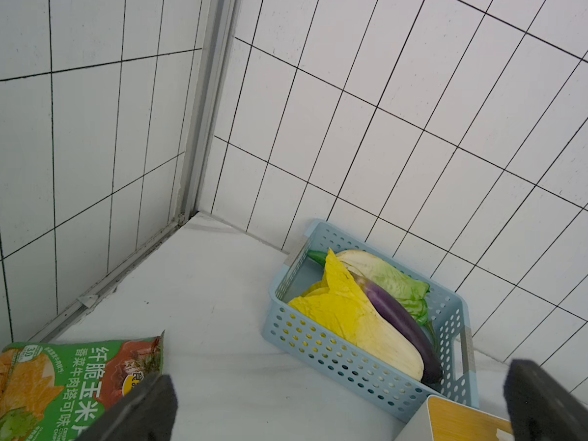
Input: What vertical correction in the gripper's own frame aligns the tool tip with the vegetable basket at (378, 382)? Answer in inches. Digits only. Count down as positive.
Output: 11.9
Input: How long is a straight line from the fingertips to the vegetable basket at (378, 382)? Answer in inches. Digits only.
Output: 14.9
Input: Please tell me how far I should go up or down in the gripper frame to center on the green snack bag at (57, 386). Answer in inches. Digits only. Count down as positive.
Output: 7.7
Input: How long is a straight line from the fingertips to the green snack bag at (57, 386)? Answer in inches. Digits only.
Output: 13.4
